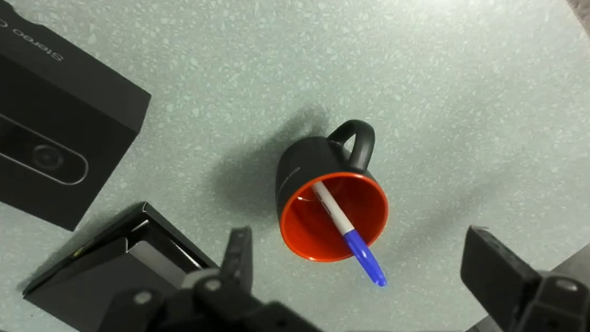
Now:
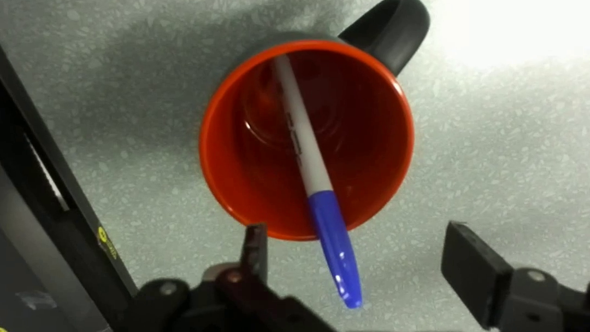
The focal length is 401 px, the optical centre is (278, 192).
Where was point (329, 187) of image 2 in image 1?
[352, 228]
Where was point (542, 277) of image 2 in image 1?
on the gripper
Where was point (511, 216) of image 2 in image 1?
[476, 182]
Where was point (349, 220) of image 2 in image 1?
[368, 240]
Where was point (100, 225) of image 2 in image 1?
hidden
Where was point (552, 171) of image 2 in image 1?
[491, 148]
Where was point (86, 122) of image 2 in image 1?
[202, 223]
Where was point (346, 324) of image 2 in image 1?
[394, 279]
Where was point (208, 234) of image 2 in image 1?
[289, 257]
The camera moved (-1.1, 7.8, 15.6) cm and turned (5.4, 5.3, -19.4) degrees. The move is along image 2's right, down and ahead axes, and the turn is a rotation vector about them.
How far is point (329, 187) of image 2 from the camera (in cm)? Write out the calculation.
Match in image 1: (352, 228)
Lens distortion: small
Corrected for the turn = (352, 228) rotated by (-5.4, -5.3, 19.4) degrees = (293, 282)
Parallax in y = 282 - 187 = 95 px
Pixels from centre = 282 - 192 = 90 px
Depth = (focal length · move down - pixels from centre · move ahead) / parallax = (401 · 7.8 - 90 · 15.6) / 95 = (3127.8 - 1404) / 95 = 1723.8 / 95 = 18.1 cm
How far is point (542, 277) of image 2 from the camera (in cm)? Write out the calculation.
Match in image 1: it moves with the camera, so can't triangulate
Depth ≈ 11.9 cm
